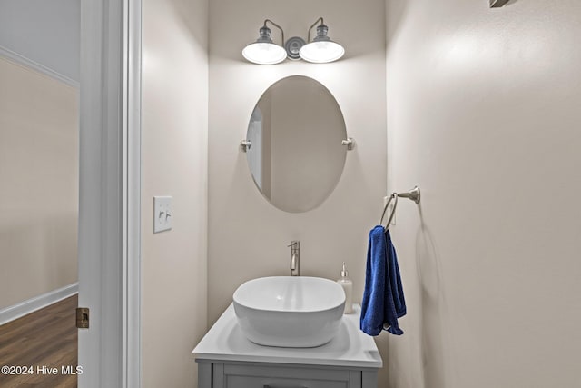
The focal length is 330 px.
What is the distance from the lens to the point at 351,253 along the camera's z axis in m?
1.57

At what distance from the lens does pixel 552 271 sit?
399 mm

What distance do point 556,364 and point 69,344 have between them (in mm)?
2669

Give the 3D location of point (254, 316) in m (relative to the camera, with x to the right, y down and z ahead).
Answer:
(-0.11, 0.39, 1.06)

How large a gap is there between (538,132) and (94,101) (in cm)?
98

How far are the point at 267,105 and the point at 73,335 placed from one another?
7.09 ft

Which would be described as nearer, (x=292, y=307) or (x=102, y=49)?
(x=102, y=49)

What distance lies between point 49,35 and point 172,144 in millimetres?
2681

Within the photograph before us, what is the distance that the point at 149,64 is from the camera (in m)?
1.03

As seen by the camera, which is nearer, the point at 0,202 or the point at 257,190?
the point at 257,190

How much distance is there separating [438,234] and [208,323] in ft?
4.04

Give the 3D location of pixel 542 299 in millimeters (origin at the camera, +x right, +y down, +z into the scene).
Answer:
(316, 132, 417)

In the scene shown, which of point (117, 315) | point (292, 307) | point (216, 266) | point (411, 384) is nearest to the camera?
point (117, 315)

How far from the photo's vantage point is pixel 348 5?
160 centimetres

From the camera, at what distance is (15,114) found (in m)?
2.68

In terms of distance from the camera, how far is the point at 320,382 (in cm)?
109

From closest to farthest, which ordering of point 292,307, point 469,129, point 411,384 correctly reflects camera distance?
point 469,129, point 411,384, point 292,307

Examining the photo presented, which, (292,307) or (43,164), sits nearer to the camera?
(292,307)

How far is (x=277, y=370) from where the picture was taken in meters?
1.10

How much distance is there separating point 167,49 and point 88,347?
3.18 feet

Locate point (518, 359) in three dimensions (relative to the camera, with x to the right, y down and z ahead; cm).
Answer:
(33, 24, 47)

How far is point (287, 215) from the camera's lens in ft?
5.26

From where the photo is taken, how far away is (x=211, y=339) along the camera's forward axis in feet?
3.92
